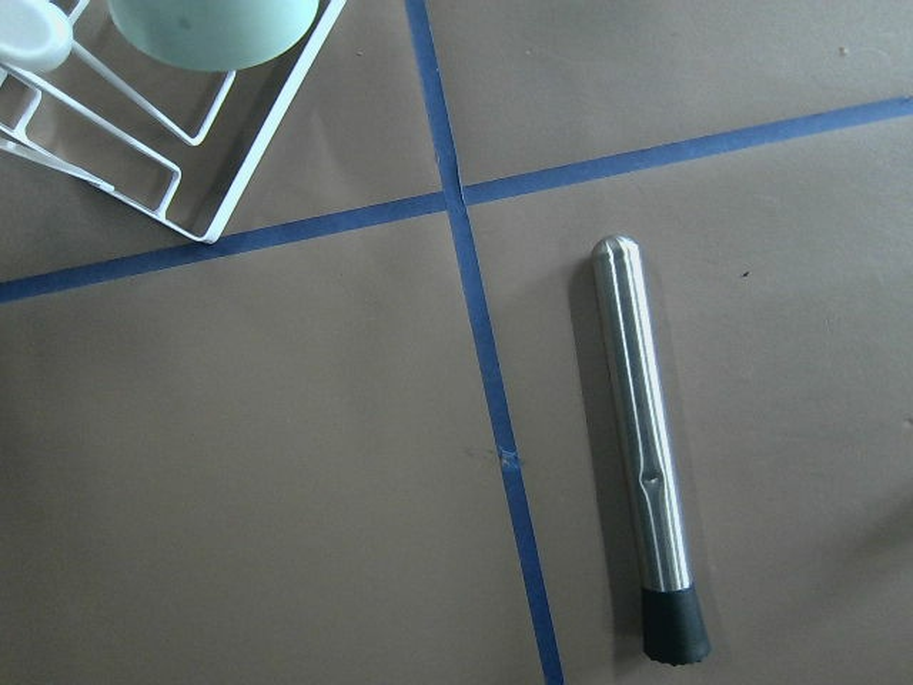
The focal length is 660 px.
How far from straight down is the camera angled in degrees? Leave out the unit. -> 2
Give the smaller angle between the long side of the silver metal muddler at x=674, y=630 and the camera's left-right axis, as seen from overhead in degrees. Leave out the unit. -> 82
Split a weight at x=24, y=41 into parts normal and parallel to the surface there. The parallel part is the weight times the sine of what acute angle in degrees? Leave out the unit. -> 2
